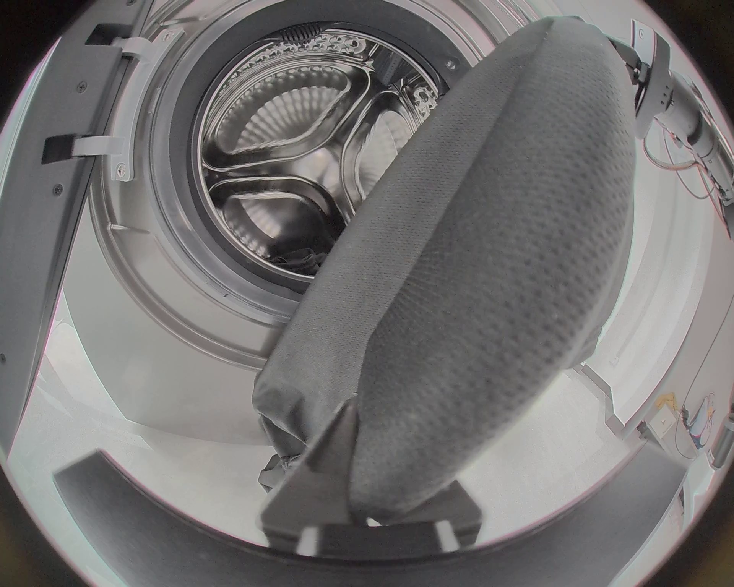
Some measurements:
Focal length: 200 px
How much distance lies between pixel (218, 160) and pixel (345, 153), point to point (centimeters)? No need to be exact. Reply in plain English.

The straight-line distance between pixel (218, 160) and pixel (345, 153) is 26 cm.

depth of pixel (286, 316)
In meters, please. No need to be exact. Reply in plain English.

Pixel (286, 316) is at a depth of 0.17 m.

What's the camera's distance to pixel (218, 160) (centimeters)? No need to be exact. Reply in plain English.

Seen from the camera, pixel (218, 160) lies at a depth of 29 cm.

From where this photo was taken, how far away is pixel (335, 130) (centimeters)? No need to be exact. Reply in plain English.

Relative to the camera, pixel (335, 130) sits at a depth of 32 cm.

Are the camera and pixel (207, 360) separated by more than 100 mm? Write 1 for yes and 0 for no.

1

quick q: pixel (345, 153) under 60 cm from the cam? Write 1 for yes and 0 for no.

1

